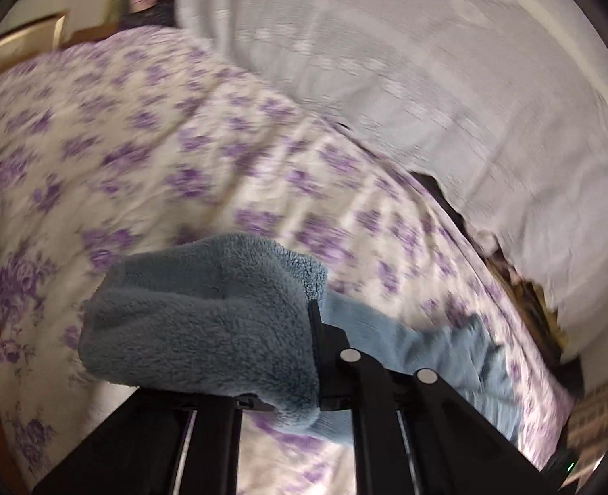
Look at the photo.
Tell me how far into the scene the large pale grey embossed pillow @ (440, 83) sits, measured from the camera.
I'd estimate 375 mm.

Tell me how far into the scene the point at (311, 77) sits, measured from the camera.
I'd estimate 463 mm.

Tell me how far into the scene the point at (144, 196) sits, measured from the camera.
I'd estimate 187 mm.

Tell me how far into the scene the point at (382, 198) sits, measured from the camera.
I'd estimate 366 mm.

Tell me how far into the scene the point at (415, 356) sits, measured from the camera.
I'd estimate 228 mm.

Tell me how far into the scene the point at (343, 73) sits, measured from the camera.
I'd estimate 435 mm.

